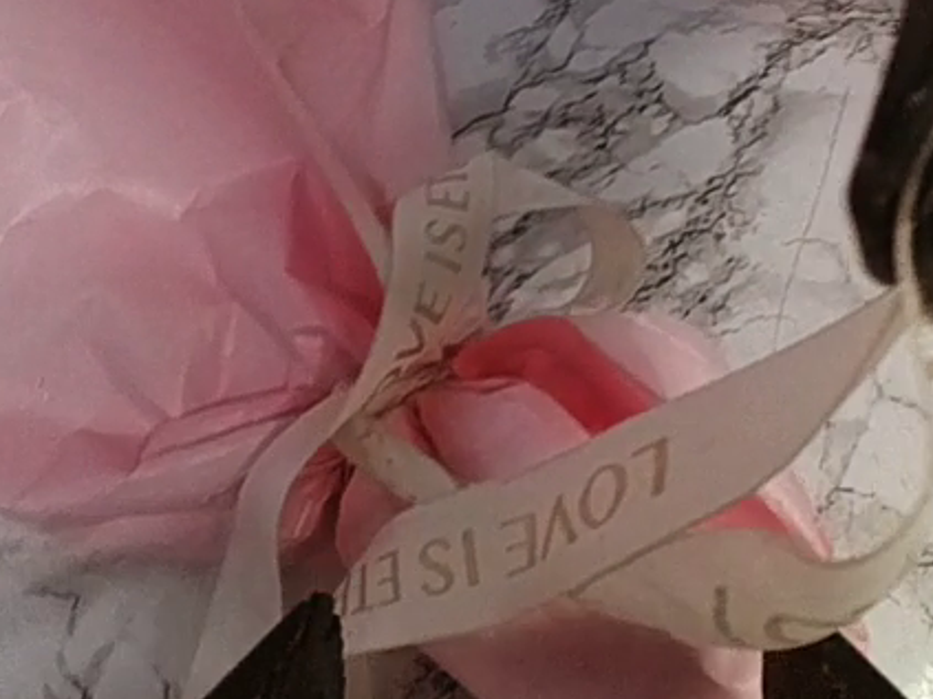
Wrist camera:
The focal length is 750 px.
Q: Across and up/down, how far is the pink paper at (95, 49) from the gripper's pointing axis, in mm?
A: Shift 108 millimeters left and 68 millimeters up.
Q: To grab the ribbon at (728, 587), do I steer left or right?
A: I'm going with right.
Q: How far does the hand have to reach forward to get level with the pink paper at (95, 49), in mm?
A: Still 95 millimeters.
